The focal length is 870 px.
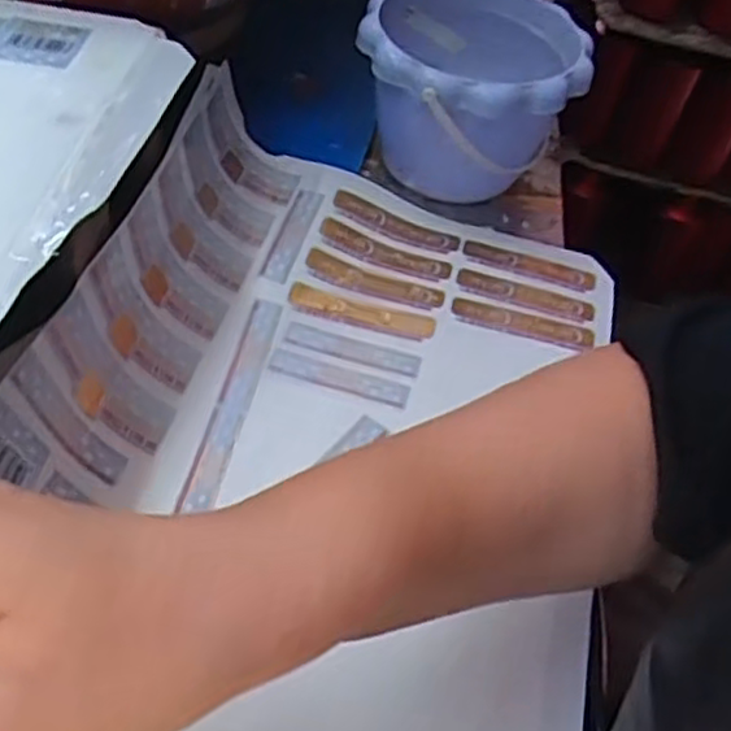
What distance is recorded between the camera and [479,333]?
1.804ft

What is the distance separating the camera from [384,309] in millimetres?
547

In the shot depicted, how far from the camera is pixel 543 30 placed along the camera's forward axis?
62.0cm

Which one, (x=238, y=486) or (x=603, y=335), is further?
(x=603, y=335)

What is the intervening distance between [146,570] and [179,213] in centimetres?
35.0

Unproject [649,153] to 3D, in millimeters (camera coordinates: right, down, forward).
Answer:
(422, -315, 1281)

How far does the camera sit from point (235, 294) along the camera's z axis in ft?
1.749

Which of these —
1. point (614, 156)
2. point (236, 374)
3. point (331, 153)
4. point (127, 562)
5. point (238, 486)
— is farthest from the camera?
point (614, 156)

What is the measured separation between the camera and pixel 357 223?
59.0 centimetres

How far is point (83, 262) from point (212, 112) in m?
0.174

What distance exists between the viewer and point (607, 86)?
1209 mm

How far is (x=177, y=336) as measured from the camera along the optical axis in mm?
491

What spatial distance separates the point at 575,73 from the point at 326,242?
0.649 feet

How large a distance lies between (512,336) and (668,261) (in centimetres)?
95.1

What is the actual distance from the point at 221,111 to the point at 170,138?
7.0 cm

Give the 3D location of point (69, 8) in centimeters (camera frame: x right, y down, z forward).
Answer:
(-16.7, -20.1, 48.2)

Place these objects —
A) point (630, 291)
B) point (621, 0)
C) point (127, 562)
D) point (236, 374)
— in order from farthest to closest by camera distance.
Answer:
1. point (630, 291)
2. point (621, 0)
3. point (236, 374)
4. point (127, 562)

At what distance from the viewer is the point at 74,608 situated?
191 millimetres

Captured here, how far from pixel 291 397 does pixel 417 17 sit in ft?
1.019

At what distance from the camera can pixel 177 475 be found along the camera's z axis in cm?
44.6

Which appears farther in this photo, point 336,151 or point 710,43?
point 710,43

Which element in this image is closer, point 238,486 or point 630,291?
point 238,486

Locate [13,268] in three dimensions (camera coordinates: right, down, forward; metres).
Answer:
(-0.145, -0.040, 0.356)
